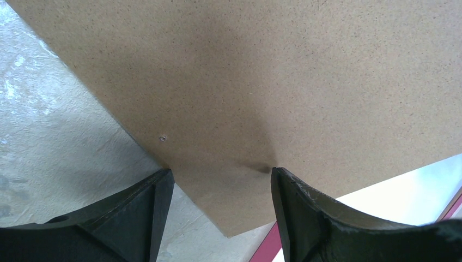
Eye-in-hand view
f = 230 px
the brown backing board at (308, 87) forward separation from the gripper tips along the tool axis (cm) = 4
sideways alignment to the brown backing board at (308, 87) (cm; positive means right) = +5
